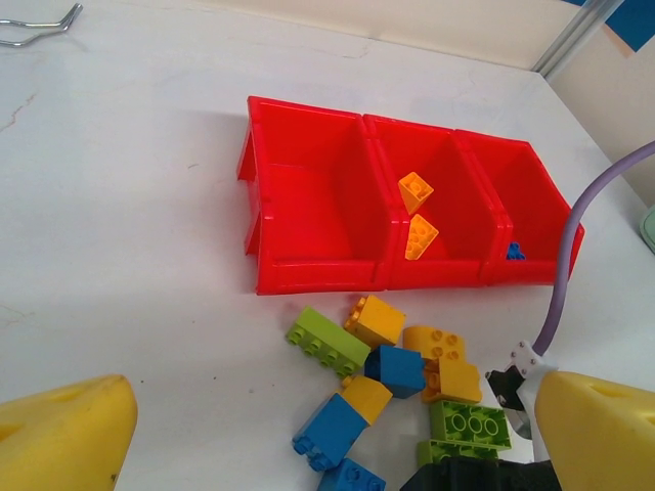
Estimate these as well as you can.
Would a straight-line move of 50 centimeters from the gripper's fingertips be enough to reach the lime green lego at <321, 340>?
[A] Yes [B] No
A
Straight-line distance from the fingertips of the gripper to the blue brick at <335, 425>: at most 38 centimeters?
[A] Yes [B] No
A
